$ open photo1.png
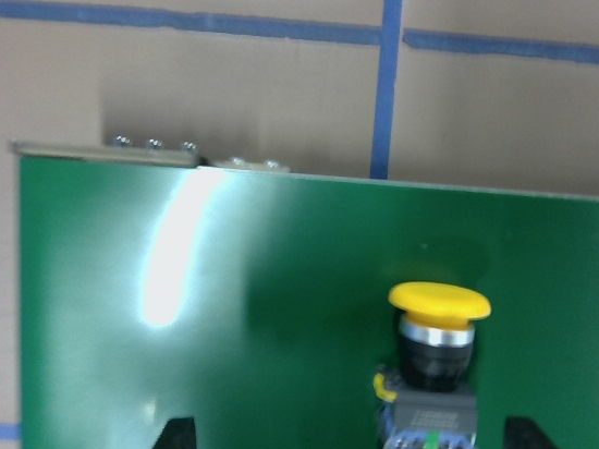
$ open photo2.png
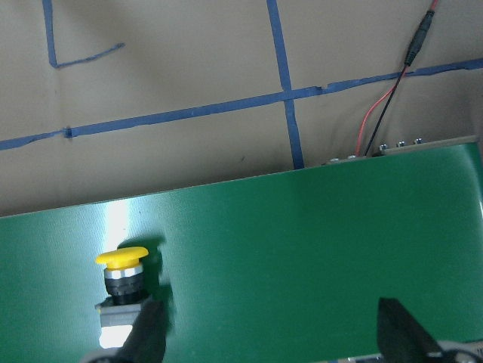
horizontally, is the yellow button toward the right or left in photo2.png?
Left.
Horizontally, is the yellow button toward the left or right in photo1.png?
Right.
